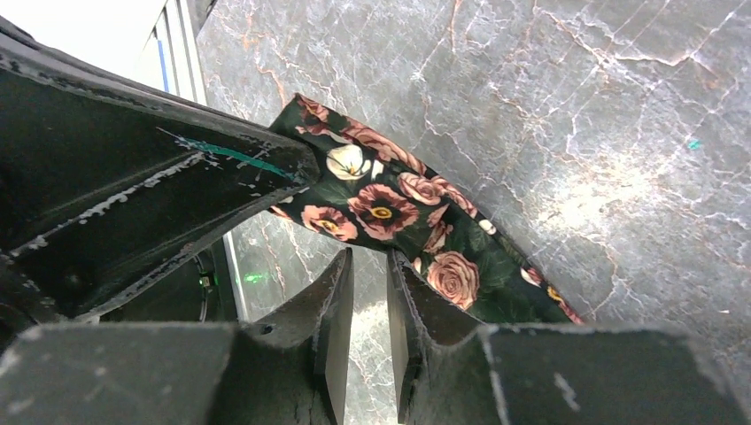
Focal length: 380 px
Compute the distance between the fingertips and the cloth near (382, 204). No need to be exact. Answer: Approximately 27 millimetres
